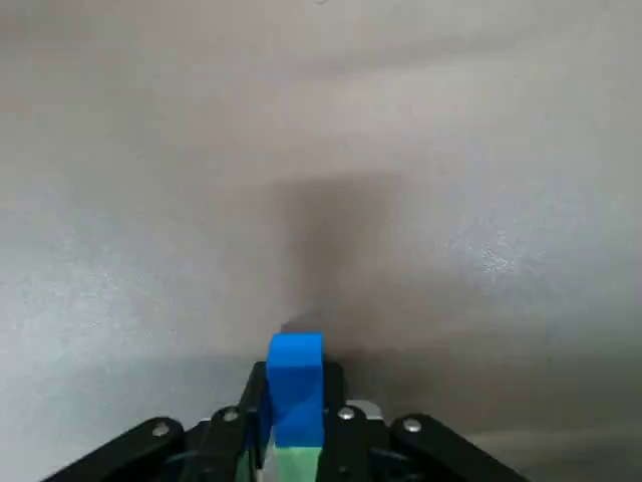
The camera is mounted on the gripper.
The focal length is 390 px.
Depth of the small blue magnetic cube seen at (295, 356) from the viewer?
13.2 cm
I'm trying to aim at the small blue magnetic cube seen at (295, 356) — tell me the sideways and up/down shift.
left: 0.1 cm, up: 1.8 cm
